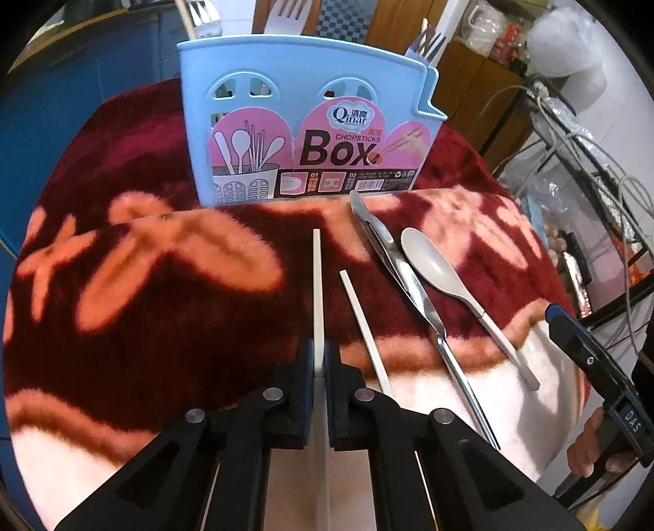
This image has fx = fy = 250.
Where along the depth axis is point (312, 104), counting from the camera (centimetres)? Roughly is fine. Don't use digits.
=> Twelve centimetres
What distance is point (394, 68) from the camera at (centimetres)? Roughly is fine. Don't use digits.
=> Ten centimetres
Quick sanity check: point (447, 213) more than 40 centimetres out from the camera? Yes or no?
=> No
